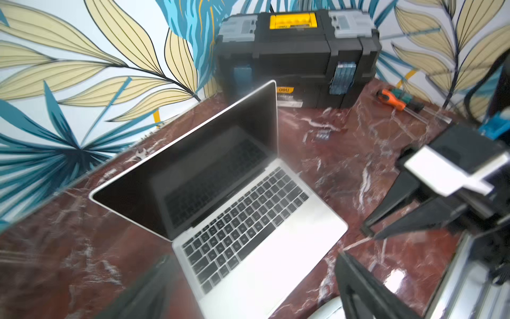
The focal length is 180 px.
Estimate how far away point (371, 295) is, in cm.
6.6
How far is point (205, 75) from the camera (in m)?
0.602
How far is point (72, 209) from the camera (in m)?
0.440
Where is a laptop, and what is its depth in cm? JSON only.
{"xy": [215, 193], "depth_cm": 37.8}
